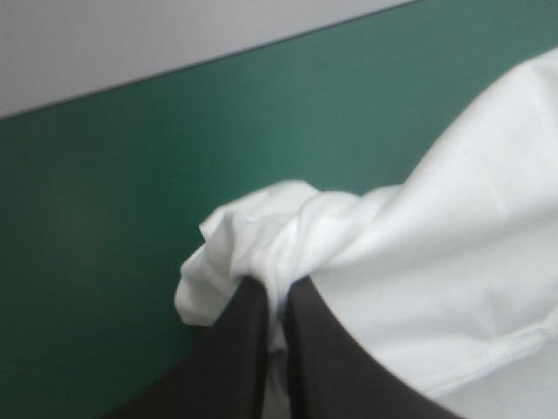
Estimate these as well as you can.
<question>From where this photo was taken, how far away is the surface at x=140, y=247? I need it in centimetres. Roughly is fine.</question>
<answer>about 27 cm</answer>
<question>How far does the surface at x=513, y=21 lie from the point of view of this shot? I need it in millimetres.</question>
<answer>about 317 mm</answer>
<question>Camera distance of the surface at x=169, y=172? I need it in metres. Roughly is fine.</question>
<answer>about 0.29 m</answer>
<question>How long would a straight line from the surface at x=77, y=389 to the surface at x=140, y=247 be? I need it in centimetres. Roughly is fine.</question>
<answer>about 8 cm</answer>
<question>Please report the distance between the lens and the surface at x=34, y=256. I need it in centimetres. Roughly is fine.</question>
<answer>about 27 cm</answer>
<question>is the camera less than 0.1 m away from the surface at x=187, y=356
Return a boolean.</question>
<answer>true</answer>
